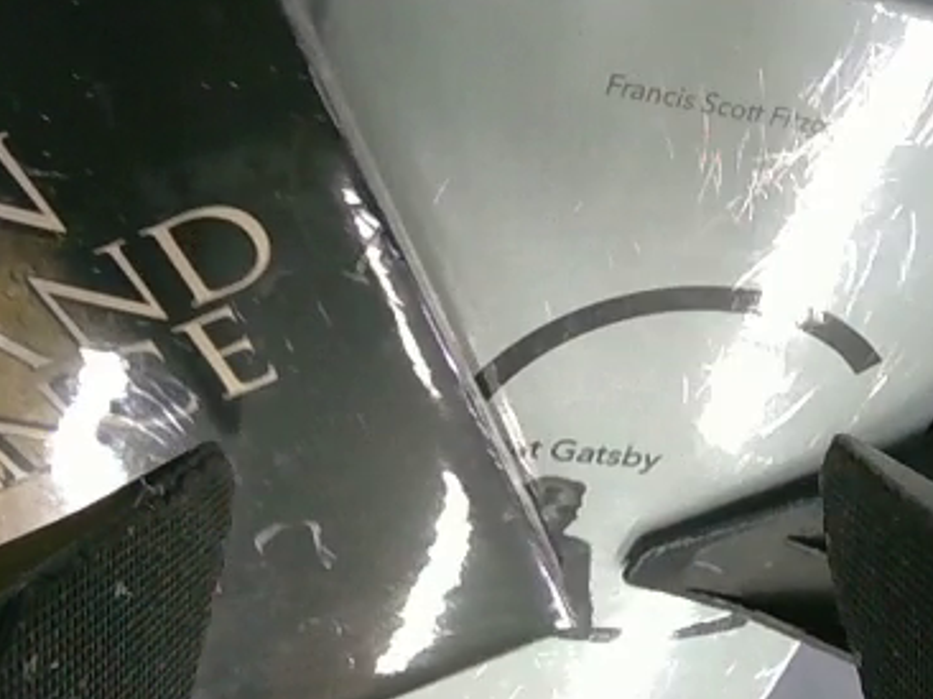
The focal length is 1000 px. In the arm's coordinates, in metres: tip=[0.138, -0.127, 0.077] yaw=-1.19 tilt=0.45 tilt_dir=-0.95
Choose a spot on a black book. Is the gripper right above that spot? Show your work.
Black book: at (44, 230)
Where the gripper would land: (466, 368)
Offset right in the image: about -0.051 m
Offset up in the image: about 0.040 m
Image right, in the arm's axes = (cos(yaw), sin(yaw)) = (cos(-1.19), sin(-1.19)) = (0.372, -0.928)
Image up, in the arm's axes = (-sin(yaw), cos(yaw)) = (0.928, 0.372)
Move = offset right * image right + offset up * image up = -0.051 * (0.372, -0.928) + 0.040 * (0.928, 0.372) = (0.018, 0.062) m
Goal = tip + move = (0.138, -0.127) + (0.018, 0.062) = (0.156, -0.065) m
Distance to move = sqrt(0.018^2 + 0.062^2) = 0.065 m
Lined up (within 0.02 m)? 0.065 >= 0.02, so no
